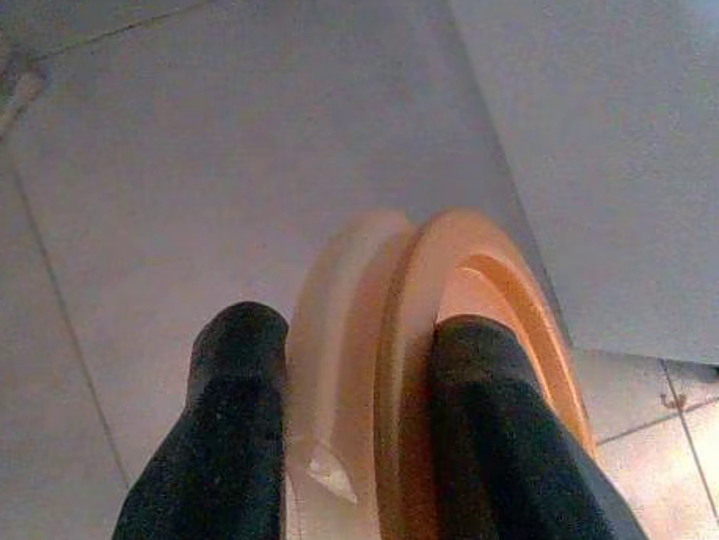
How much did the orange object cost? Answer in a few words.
Can't tell from the photo.

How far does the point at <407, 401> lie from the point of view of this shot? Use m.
0.083

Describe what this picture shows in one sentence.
Two dark gripper fingers are at a rounded orange object with a raised rim, beside a paler curved piece, above a light tiled floor with a plain grey surface to the right.

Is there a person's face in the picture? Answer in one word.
No

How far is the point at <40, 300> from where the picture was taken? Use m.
0.603

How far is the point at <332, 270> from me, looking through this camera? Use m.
0.095

